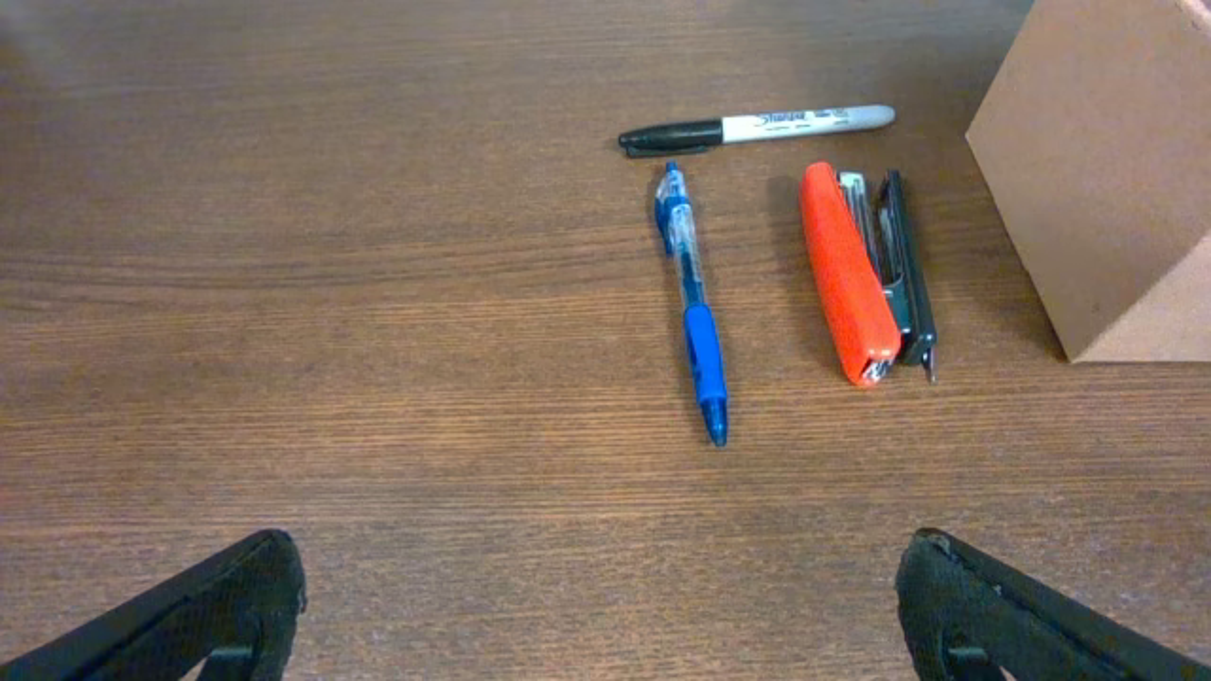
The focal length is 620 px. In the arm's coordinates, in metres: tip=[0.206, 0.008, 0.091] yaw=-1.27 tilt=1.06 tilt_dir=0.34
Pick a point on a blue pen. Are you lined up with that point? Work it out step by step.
Blue pen: pixel (674, 214)
Where the gripper would land, going straight down: (625, 657)
Offset right in the image ≈ 0.024 m
Offset up in the image ≈ 0.175 m
Image right, in the arm's axes = (cos(yaw), sin(yaw)) = (cos(-1.27), sin(-1.27)) = (0.296, -0.955)
Image up, in the arm's axes = (-sin(yaw), cos(yaw)) = (0.955, 0.296)
Move = offset right * image right + offset up * image up = 0.024 * (0.296, -0.955) + 0.175 * (0.955, 0.296) = (0.174, 0.029) m
Goal = tip + move = (0.206, 0.008) + (0.174, 0.029) = (0.380, 0.037) m
Distance to move = sqrt(0.174^2 + 0.029^2) = 0.176 m
Lined up (within 0.02 m)? 0.176 >= 0.02, so no
